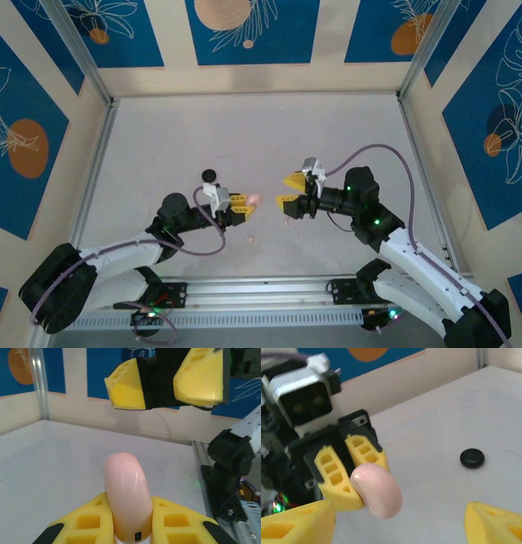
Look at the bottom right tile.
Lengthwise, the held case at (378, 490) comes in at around 46 mm.
